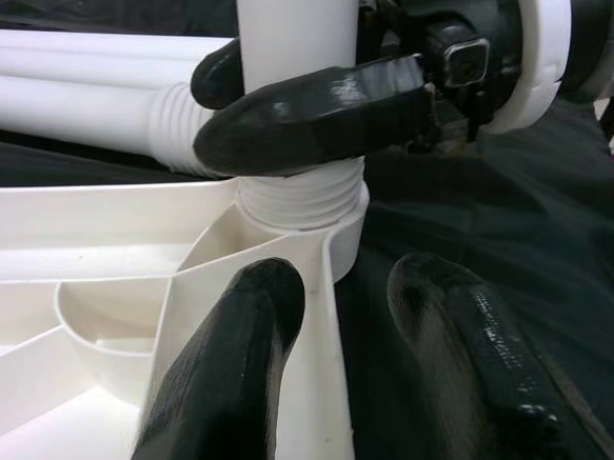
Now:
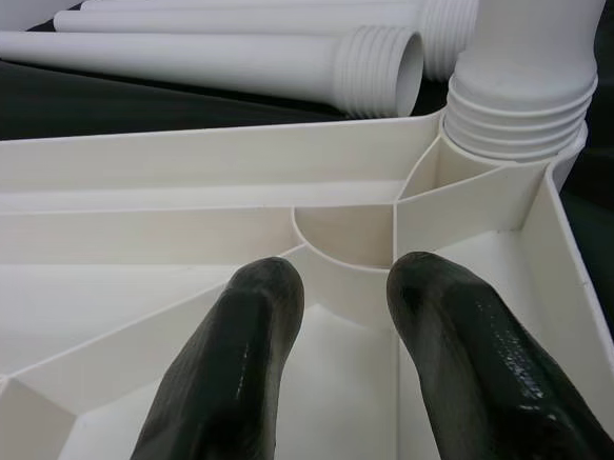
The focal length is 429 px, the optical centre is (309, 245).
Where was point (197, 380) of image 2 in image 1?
on the gripper
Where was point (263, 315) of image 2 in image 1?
on the gripper
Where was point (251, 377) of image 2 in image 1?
on the gripper
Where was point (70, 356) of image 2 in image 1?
out of view
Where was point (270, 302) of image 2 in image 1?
on the gripper
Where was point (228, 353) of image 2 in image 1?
on the gripper
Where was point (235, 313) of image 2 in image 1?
on the gripper
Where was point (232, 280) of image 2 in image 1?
on the gripper
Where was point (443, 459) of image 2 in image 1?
on the gripper
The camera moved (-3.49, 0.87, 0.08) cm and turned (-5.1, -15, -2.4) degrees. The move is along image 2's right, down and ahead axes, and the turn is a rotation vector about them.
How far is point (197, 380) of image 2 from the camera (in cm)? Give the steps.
Match in image 1: it moves with the camera, so can't triangulate
Depth by eye ≈ 5.9 cm
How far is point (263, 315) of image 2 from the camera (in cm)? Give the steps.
Match in image 1: it moves with the camera, so can't triangulate
Depth by eye ≈ 7.2 cm
